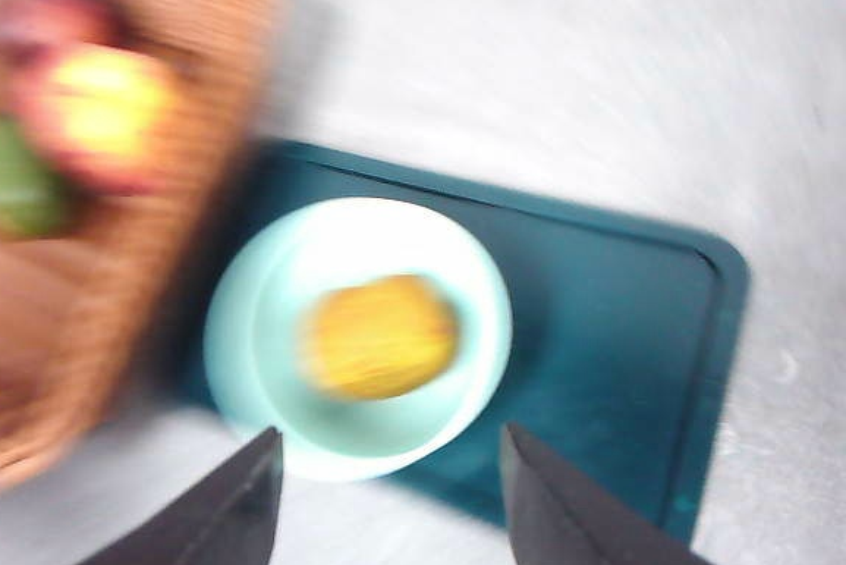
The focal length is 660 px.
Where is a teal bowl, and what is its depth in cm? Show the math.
Location: (339, 242)
Edges: (264, 427), (462, 229)
Apparent size = √((462 - 264)² + (427 - 229)²) = 280 px
True size ≈ 12.5 cm
Depth = focal length · true size / apparent size = 660 · 12.5 / 280 = 29.5 cm
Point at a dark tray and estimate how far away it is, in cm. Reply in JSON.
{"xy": [629, 304], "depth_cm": 31.7}
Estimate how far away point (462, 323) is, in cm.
29.8
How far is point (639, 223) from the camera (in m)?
0.325
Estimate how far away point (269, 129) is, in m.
0.397
